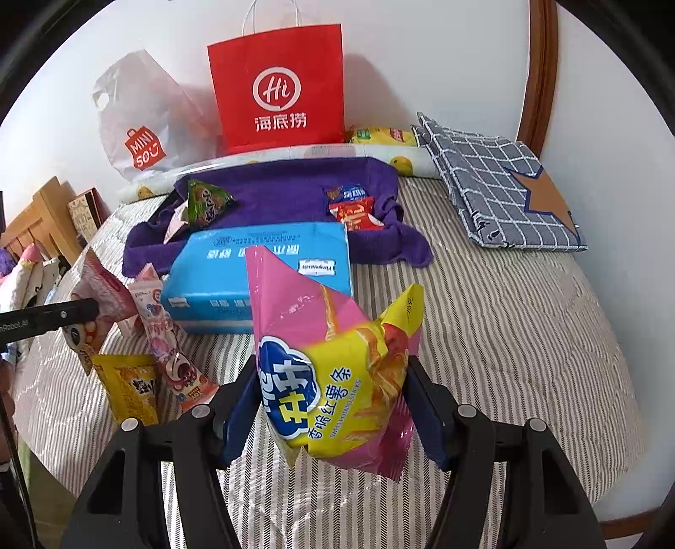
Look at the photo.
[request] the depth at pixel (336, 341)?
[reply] The camera is 3.3 inches from pixel (336, 341).
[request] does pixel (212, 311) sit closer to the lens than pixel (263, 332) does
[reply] no
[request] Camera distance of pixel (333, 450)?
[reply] I'd say 3.2 inches.
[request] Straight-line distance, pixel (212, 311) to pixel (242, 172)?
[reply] That's roughly 11.7 inches.
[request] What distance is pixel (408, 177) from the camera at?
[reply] The depth is 16.2 inches.
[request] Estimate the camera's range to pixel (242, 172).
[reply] About 15.1 inches.
